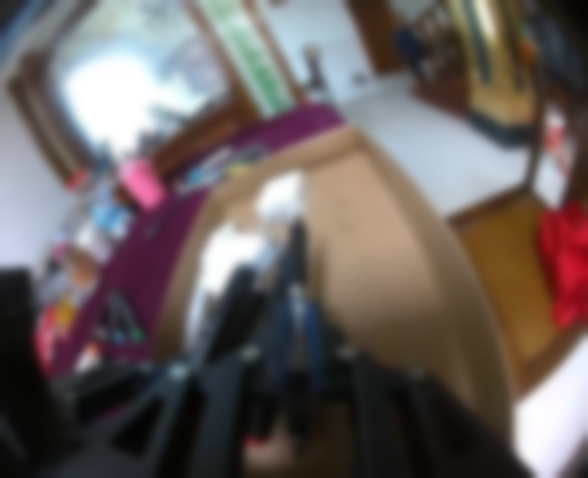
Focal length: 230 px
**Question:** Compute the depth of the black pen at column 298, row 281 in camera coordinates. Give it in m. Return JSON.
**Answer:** {"value_m": 0.12}

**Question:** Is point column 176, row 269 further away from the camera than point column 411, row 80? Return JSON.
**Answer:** {"value": false}

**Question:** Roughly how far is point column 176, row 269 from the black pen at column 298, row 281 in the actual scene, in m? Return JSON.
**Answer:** {"value_m": 0.14}

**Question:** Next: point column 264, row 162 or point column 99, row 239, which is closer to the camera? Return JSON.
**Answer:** {"value": "point column 264, row 162"}

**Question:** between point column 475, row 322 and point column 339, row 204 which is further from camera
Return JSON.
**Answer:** {"value": "point column 339, row 204"}

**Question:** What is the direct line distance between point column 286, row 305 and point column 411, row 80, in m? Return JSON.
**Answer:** {"value_m": 4.30}

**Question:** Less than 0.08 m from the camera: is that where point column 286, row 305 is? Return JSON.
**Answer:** {"value": false}

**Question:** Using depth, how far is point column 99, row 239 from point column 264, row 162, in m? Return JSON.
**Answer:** {"value_m": 0.51}

